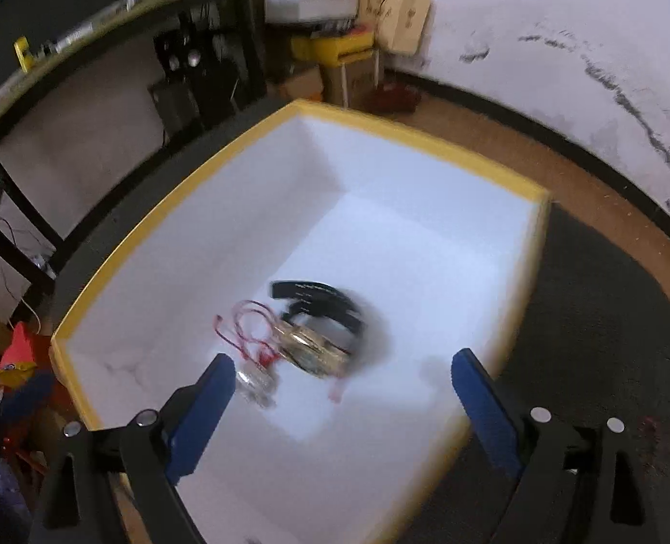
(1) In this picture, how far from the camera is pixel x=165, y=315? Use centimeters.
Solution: approx. 24.8 centimeters
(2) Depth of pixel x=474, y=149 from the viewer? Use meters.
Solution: approx. 1.068 meters
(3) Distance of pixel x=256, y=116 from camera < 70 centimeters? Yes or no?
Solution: yes
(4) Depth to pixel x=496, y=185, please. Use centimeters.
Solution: approx. 18.9 centimeters
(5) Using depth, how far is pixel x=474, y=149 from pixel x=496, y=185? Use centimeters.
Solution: approx. 109.1 centimeters
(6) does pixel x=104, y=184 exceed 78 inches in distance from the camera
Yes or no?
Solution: no
